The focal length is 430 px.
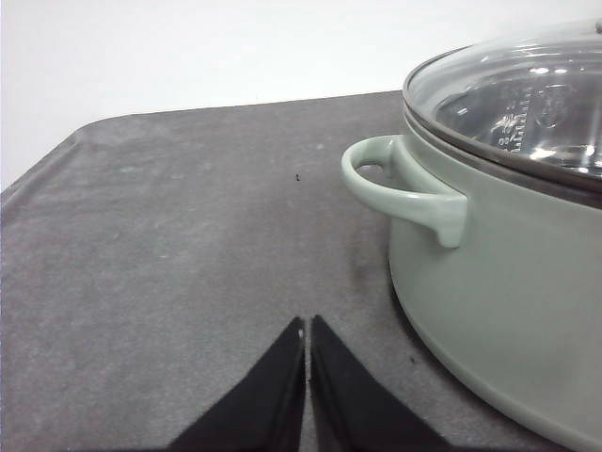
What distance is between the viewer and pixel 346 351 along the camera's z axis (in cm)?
10.5

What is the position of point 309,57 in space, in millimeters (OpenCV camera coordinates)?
(-5, -269, 688)

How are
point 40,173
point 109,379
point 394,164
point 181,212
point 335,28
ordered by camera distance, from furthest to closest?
point 335,28, point 40,173, point 181,212, point 109,379, point 394,164

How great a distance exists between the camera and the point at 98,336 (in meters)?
0.297

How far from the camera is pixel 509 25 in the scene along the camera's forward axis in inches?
26.71

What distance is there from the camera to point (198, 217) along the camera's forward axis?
42.4 cm

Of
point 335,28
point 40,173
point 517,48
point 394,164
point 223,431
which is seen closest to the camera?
point 223,431

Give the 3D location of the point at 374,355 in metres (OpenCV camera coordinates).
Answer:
(0.038, 0.081, 0.265)

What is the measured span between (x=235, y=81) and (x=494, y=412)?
0.623 meters

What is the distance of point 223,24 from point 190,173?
0.940 feet

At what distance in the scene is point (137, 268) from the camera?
36.0 centimetres

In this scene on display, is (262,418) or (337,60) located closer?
(262,418)

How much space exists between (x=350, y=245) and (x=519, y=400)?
19.2cm

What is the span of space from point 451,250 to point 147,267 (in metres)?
0.263

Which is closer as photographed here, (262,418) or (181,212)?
(262,418)

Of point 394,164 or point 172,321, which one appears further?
point 172,321

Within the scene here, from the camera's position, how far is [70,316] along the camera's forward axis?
0.317 metres

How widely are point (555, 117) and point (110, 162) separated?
1.672 ft

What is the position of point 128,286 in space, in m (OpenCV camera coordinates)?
(-0.147, 0.049, 0.341)

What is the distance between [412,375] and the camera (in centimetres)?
25.0

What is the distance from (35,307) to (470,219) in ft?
1.061

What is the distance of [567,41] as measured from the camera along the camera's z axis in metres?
0.288

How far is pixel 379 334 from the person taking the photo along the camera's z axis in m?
0.278
